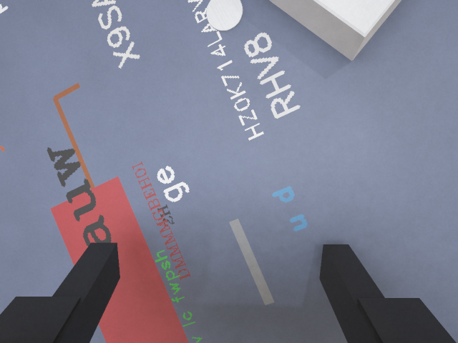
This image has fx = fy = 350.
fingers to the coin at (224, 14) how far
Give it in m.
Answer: 0.117 meters
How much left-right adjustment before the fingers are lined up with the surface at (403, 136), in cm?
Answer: Right by 8.3 centimeters
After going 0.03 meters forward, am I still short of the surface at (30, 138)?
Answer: Yep
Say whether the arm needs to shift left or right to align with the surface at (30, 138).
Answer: Left
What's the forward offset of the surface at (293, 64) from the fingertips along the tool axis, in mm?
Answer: 31 millimeters
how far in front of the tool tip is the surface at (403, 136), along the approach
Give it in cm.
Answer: 1.2 centimeters
